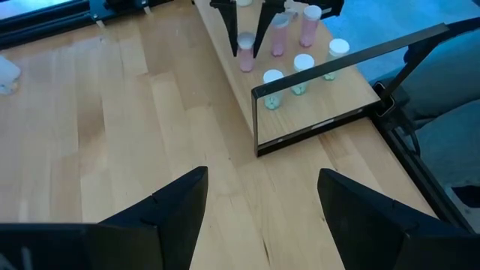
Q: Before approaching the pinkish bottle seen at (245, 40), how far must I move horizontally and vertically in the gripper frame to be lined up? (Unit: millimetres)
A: It's 6 mm left and 68 mm up in the gripper's frame.
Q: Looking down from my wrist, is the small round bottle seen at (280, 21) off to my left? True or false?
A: false
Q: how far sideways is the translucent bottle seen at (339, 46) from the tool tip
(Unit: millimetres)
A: It's 120 mm right.
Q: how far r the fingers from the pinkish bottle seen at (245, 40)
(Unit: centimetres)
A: 28.1 cm, roughly.
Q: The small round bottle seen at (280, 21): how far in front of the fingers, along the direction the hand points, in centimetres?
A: About 29.8 cm along the axis.
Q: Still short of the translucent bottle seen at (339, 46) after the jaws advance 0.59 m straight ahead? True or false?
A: false
